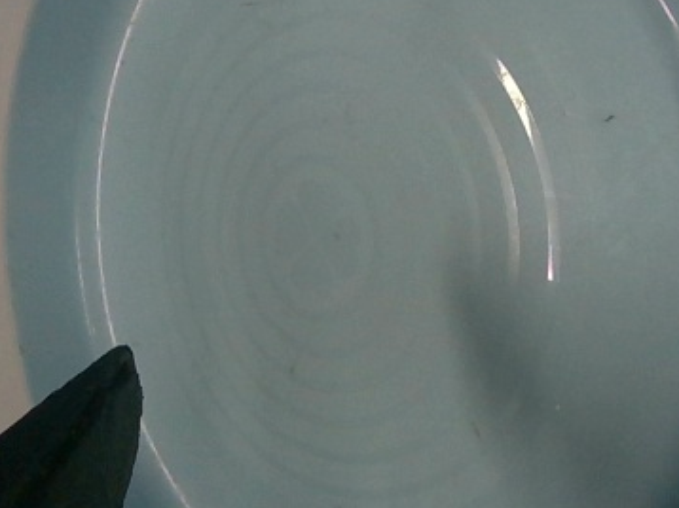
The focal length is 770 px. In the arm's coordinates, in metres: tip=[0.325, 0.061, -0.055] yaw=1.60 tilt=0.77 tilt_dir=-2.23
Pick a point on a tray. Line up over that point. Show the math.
Tray: at (431, 190)
Spot straight below the gripper: (532, 350)
Offset right in the image ≈ -0.020 m
Offset up in the image ≈ 0.025 m
Image right, in the arm's axes = (cos(yaw), sin(yaw)) = (cos(1.60), sin(1.60)) = (-0.029, 1.000)
Image up, in the arm's axes = (-sin(yaw), cos(yaw)) = (-1.000, -0.029)
Move = offset right × image right + offset up × image up = -0.020 × (-0.029, 1.000) + 0.025 × (-1.000, -0.029) = (-0.024, -0.021) m
New position = tip + move = (0.325, 0.061) + (-0.024, -0.021) = (0.301, 0.040) m
Distance to move = √((-0.024)² + (-0.021)²) = 0.032 m
Already lined up (within 0.02 m)? 0.032 ≥ 0.02, so no
